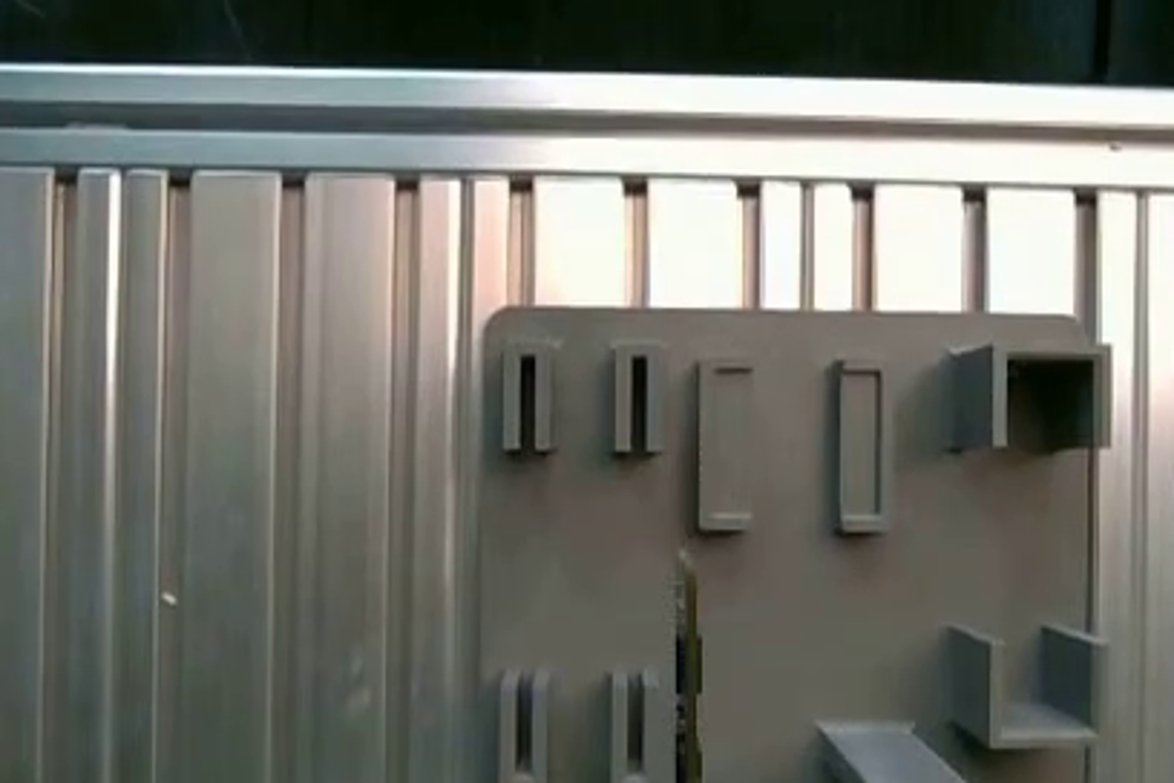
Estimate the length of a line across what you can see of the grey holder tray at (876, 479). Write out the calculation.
Real size ≈ 20.0 cm
Edges: (482, 635), (1098, 642)
Apparent size = √((1098 − 482)² + (642 − 635)²) = 616 px
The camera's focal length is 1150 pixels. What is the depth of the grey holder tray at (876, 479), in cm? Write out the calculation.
Depth = focal length × real size / apparent size = 1150 × 20.0 / 616 = 37.3 cm
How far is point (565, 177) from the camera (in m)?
0.397
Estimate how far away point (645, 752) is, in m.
0.365
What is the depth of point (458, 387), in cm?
39.3
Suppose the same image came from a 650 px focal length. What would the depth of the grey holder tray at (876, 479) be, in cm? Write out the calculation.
Depth = focal length × real size / apparent size = 650 × 20.0 / 616 = 21.1 cm
